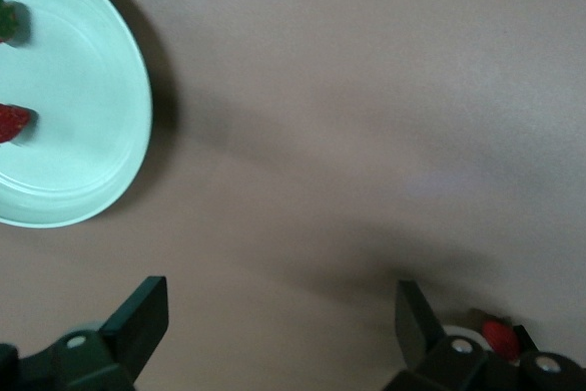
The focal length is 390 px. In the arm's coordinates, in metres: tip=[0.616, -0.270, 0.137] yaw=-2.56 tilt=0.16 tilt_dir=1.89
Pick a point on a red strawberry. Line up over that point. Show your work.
Red strawberry: pixel (4, 120)
Spot straight below the gripper: (300, 192)
Gap right in the picture ≈ -0.207 m
Gap up in the picture ≈ 0.062 m
Picture right, in the arm's axes = (cos(yaw), sin(yaw)) = (cos(-2.56), sin(-2.56)) = (-0.836, -0.549)
Picture up, in the arm's axes = (-sin(yaw), cos(yaw)) = (0.549, -0.836)
Move = gap right × picture right + gap up × picture up = -0.207 × (-0.836, -0.549) + 0.062 × (0.549, -0.836) = (0.207, 0.062) m
New position = tip + move = (0.616, -0.270) + (0.207, 0.062) = (0.823, -0.208) m
Distance to move = √(0.207² + 0.062²) = 0.216 m
Lined up before moving (within 0.02 m)? 0.216 ≥ 0.02, so no
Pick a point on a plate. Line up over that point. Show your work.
Plate: pixel (70, 67)
Spot straight below the gripper: (300, 192)
Gap right in the picture ≈ -0.162 m
Gap up in the picture ≈ 0.097 m
Picture right, in the arm's axes = (cos(yaw), sin(yaw)) = (cos(-2.56), sin(-2.56)) = (-0.836, -0.549)
Picture up, in the arm's axes = (-sin(yaw), cos(yaw)) = (0.549, -0.836)
Move = gap right × picture right + gap up × picture up = -0.162 × (-0.836, -0.549) + 0.097 × (0.549, -0.836) = (0.189, 0.008) m
New position = tip + move = (0.616, -0.270) + (0.189, 0.008) = (0.805, -0.262) m
Distance to move = √(0.189² + 0.008²) = 0.189 m
Lined up before moving (within 0.02 m)? 0.189 ≥ 0.02, so no
